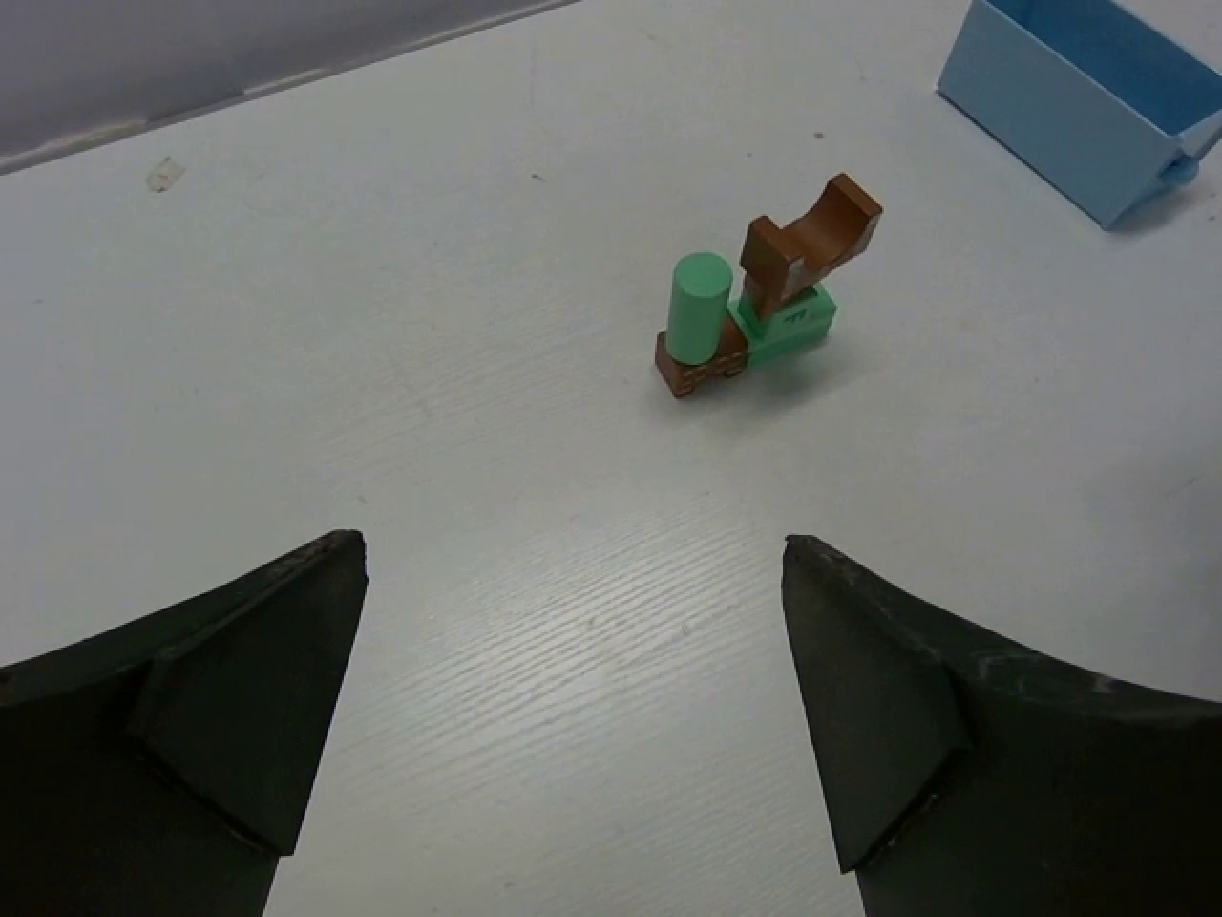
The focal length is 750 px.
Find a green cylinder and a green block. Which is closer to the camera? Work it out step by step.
Green cylinder: pixel (701, 281), depth ~ 36.9 cm
Green block: pixel (799, 325), depth ~ 42.5 cm
Compare the depths: 36.9 < 42.5
Closer: green cylinder
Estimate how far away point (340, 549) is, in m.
0.138
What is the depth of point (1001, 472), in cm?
42.1
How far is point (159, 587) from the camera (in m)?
0.395
